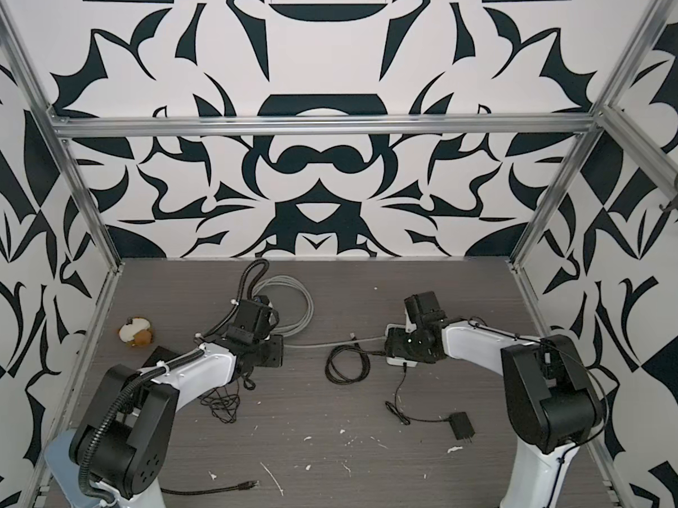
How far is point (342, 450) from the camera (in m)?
0.898
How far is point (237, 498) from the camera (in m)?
0.832
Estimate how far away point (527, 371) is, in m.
0.544
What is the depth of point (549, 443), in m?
0.540
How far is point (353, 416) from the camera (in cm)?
94.0
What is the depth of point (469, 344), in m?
0.682
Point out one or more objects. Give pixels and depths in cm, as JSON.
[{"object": "black ethernet cable", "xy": [249, 485], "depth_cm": 83.4}, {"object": "brown white round toy", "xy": [138, 332], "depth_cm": 104.4}]
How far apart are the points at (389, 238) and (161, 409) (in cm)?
92.0
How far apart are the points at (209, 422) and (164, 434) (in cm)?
43.0
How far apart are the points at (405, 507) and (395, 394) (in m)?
0.234
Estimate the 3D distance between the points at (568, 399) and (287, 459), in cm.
53.9
